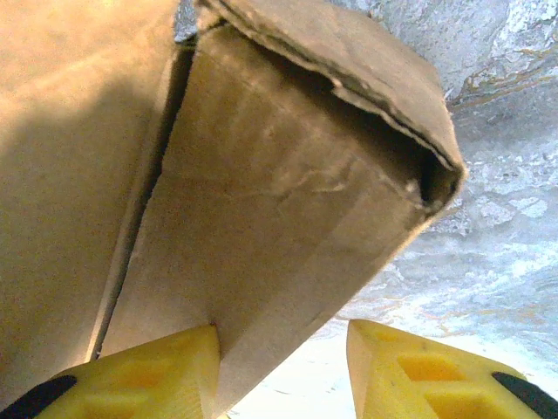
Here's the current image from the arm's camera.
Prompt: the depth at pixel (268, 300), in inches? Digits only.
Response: 3

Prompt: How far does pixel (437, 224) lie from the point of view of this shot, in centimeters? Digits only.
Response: 21

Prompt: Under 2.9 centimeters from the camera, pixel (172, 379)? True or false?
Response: False

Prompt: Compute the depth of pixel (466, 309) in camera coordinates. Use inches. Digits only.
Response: 9

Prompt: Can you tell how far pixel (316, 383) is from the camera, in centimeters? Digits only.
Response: 32

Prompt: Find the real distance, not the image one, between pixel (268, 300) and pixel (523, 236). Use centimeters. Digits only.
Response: 18

